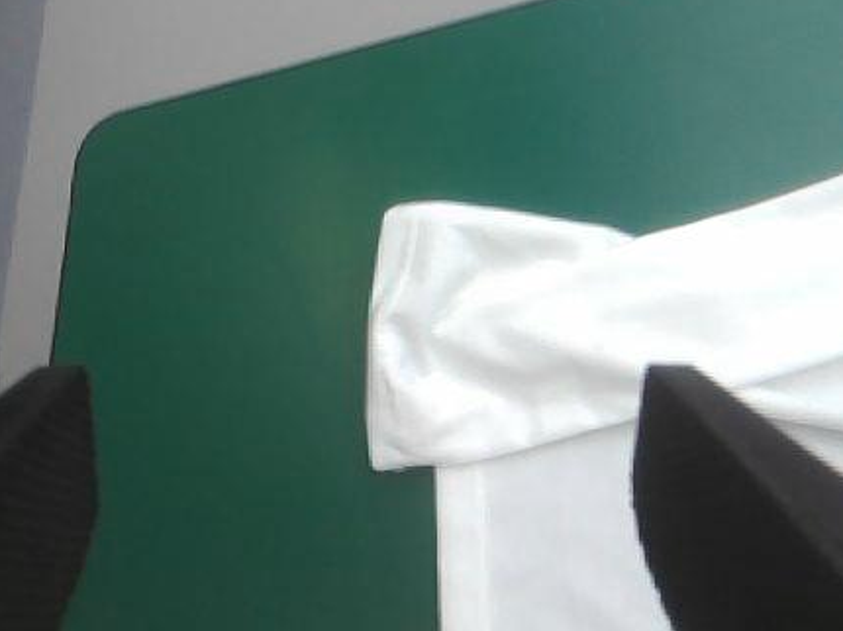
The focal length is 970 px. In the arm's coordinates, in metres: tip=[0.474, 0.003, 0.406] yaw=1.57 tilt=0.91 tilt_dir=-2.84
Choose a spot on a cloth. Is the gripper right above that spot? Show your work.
Cloth: at (836, 298)
Spot straight below the gripper: (677, 610)
Error right in the picture ≈ 0.087 m
Error up in the picture ≈ 0.117 m
Picture right, in the arm's axes = (cos(yaw), sin(yaw)) = (cos(1.57), sin(1.57)) = (0.001, 1.000)
Picture up, in the arm's axes = (-sin(yaw), cos(yaw)) = (-1.000, 0.001)
Move = error right × picture right + error up × picture up = 0.087 × (0.001, 1.000) + 0.117 × (-1.000, 0.001) = (-0.117, 0.087) m
Goal = tip + move = (0.474, 0.003) + (-0.117, 0.087) = (0.357, 0.090) m
Distance to move = √((-0.117)² + 0.087²) = 0.146 m
Lined up (within 0.02 m)? 0.146 ≥ 0.02, so no
